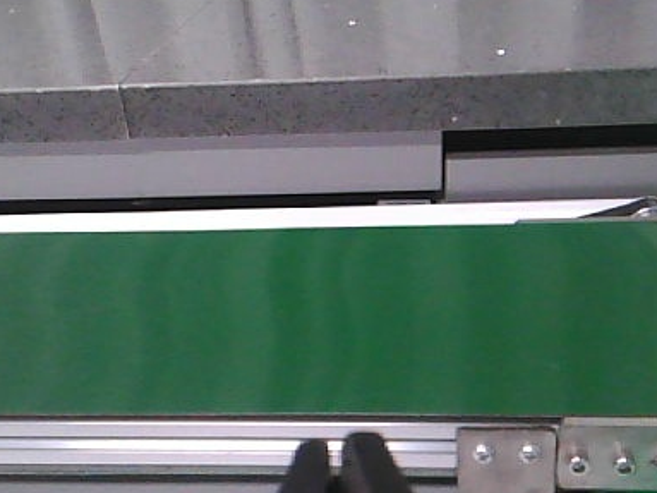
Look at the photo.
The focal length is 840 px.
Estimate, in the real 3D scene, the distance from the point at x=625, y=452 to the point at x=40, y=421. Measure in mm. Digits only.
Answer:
206
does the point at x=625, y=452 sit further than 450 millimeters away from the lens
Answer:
No.
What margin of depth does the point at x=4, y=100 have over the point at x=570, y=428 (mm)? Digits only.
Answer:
324
